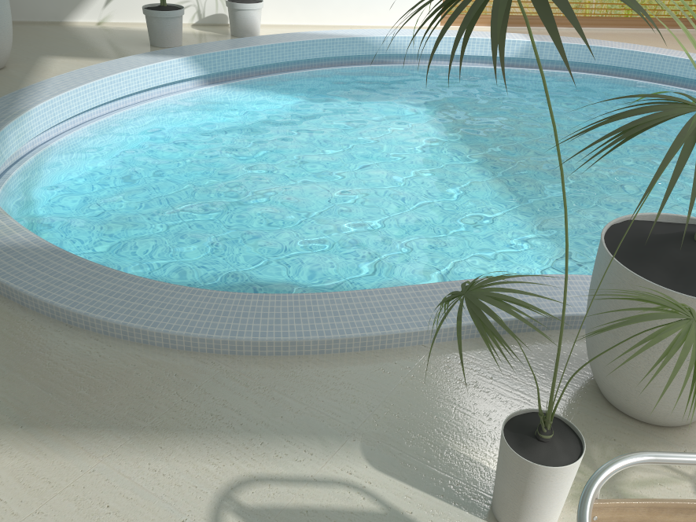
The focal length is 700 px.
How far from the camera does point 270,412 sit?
2.58m

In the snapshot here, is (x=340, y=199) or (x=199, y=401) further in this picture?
(x=340, y=199)

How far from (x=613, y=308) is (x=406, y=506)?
99 cm

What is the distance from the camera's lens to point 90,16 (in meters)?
7.82

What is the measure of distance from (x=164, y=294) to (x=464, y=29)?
2.13 meters

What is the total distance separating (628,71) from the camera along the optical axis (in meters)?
8.10

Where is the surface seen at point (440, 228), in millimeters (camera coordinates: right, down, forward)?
(602, -212, 4517)

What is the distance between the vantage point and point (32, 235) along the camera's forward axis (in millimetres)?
3475

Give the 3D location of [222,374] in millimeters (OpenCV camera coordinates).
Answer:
(-493, 448, 2755)

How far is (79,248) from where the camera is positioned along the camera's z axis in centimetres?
406

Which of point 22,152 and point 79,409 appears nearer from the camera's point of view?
point 79,409

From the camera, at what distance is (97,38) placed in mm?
7297

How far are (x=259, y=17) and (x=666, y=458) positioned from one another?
714 cm

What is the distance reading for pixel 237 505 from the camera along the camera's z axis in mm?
2205

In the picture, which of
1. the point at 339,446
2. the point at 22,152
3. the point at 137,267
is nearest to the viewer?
the point at 339,446

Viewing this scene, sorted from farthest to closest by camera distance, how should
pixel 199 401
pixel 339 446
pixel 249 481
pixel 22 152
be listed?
pixel 22 152, pixel 199 401, pixel 339 446, pixel 249 481

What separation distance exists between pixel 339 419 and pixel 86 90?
4.24 m

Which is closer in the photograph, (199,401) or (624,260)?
(624,260)

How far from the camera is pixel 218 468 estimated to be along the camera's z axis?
233cm

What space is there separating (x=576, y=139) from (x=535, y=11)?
34.1ft

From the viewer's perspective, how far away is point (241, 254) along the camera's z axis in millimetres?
4094

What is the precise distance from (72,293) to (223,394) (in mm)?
902

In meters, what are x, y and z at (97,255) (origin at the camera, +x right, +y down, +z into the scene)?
(-1.43, -0.03, 4.00)
